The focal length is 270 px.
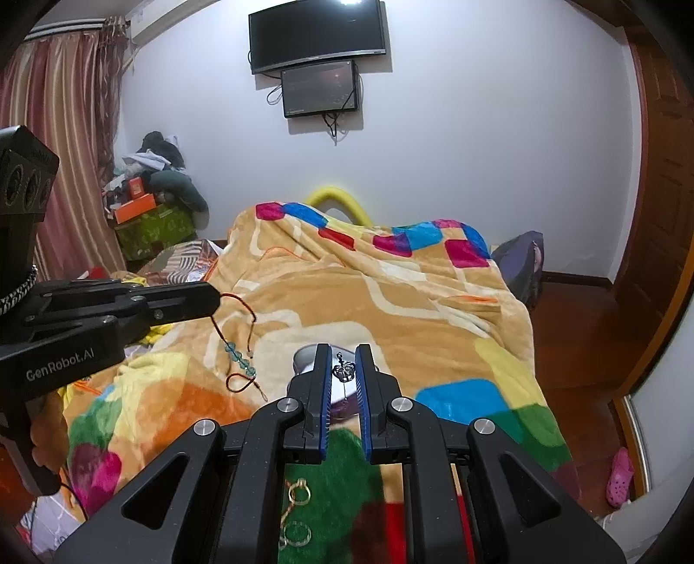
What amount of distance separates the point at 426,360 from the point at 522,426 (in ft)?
0.478

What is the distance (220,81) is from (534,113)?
70.10 inches

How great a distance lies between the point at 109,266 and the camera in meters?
1.350

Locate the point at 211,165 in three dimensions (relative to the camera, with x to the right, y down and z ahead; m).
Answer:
(-0.820, -0.786, 1.459)

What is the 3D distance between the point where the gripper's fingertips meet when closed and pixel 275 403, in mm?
56

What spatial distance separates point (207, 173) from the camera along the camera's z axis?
1497 mm

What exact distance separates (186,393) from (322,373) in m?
0.240

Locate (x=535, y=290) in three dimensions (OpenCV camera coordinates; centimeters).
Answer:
(102.0, 1.8, 111.3)

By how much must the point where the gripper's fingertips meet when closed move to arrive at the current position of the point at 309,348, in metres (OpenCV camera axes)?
(-0.035, 0.036, 0.182)

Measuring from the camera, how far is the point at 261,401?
26.9cm

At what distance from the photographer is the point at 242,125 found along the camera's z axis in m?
1.289

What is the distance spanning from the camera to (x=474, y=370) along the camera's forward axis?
28.1cm

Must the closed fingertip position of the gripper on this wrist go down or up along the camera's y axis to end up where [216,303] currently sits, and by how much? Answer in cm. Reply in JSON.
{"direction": "up", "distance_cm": 2.7}

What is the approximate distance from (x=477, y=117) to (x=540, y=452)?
55.62 inches

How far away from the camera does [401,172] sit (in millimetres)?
1281

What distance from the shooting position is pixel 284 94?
3.593 ft

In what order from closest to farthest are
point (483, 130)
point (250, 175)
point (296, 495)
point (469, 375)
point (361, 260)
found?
point (296, 495) → point (469, 375) → point (361, 260) → point (483, 130) → point (250, 175)

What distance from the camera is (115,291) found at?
11.3cm

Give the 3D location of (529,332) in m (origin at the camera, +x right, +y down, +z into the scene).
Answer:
(0.374, 0.089, 0.423)

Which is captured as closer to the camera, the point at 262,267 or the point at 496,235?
the point at 262,267

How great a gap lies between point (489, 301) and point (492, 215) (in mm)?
1076

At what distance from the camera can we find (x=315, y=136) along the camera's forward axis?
4.167 ft

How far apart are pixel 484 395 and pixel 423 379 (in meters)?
0.076

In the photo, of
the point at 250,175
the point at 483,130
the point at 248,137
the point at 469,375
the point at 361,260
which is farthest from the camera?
the point at 250,175

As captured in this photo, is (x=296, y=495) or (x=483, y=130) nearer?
(x=296, y=495)

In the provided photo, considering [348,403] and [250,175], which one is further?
[250,175]

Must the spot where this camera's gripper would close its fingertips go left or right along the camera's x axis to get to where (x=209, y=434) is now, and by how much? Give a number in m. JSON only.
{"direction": "left", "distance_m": 0.037}
